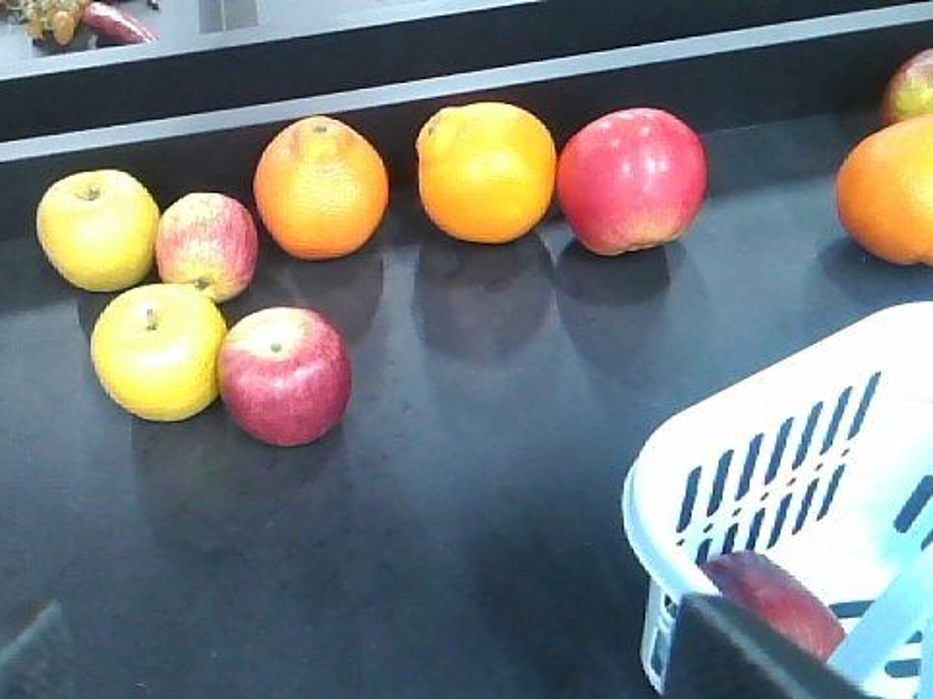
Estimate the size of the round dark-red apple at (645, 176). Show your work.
Physical size ≈ 9.0 cm
Opposite edges: (559, 194), (705, 164)
Size in pixels = sqrt((705 - 559)^2 + (194 - 164)^2) = 149 px
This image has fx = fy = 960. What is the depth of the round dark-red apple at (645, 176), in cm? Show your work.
Distance from the camera = focal length * physical size / size in pixels = 960 * 9.0 / 149 = 58.0 cm
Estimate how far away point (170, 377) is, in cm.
55.3
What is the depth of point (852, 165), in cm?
60.9
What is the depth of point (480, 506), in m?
0.537
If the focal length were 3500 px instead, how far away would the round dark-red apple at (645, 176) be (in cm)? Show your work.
Distance from the camera = focal length * physical size / size in pixels = 3500 * 9.0 / 149 = 211.4 cm
